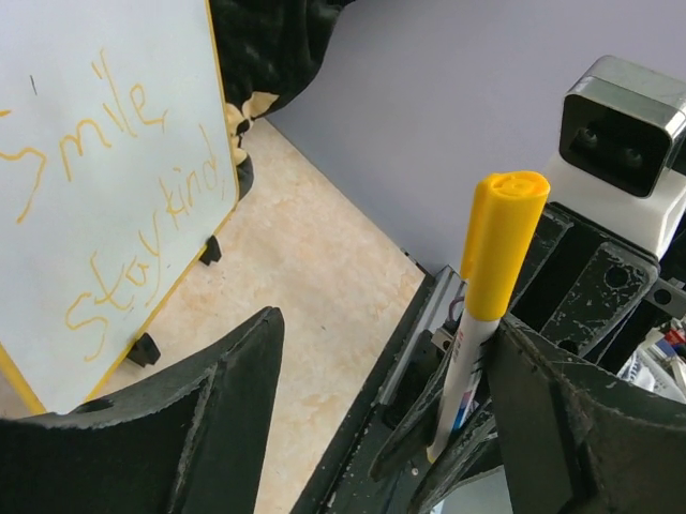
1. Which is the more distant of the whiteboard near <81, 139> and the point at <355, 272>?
The point at <355, 272>
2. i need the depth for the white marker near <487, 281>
0.100 m
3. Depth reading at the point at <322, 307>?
0.628 m
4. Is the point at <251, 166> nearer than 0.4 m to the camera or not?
No
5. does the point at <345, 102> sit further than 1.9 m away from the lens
No
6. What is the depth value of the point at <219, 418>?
0.095 m
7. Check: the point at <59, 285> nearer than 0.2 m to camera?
No
